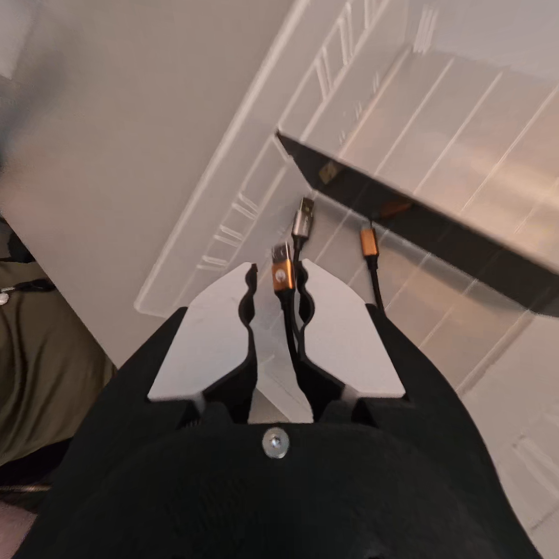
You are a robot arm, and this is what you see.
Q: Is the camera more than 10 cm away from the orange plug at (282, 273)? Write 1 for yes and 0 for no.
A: 1
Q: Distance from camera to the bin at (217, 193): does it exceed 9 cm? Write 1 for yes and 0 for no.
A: 1
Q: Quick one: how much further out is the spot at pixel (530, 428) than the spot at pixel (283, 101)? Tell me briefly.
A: Something like 2 cm.
